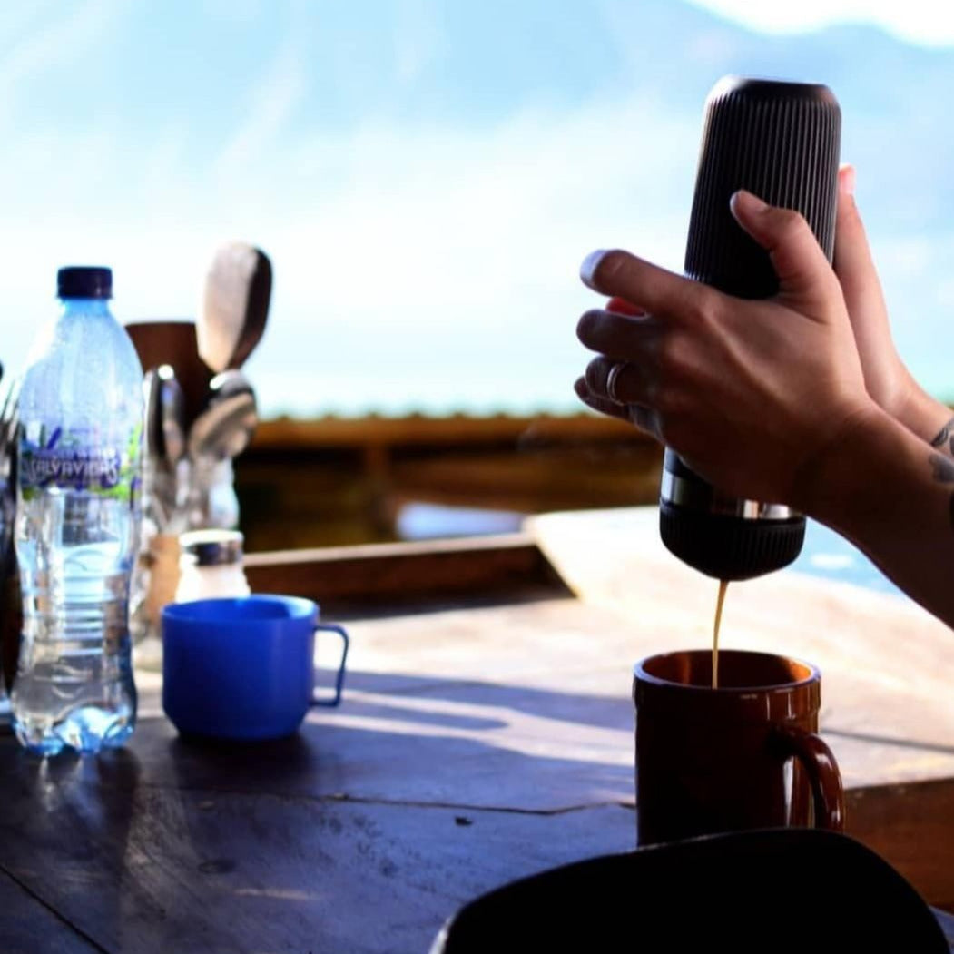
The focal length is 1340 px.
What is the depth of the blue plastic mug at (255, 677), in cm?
99.5
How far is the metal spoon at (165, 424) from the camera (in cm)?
128.5
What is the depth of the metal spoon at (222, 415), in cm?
128.4
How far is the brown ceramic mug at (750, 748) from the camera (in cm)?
63.8
